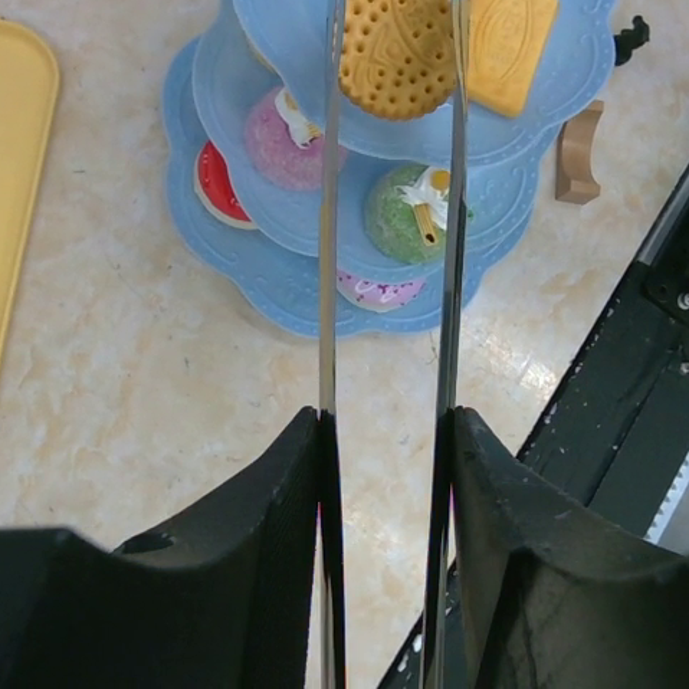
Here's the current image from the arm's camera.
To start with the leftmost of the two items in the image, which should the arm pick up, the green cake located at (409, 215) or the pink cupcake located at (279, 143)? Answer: The pink cupcake.
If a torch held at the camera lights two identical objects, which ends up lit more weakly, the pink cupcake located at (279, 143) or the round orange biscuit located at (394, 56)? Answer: The pink cupcake.
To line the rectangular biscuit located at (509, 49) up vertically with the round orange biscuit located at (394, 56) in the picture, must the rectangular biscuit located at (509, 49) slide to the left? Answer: Yes.
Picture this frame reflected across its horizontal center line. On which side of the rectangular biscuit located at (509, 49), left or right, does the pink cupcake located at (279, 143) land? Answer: Left.
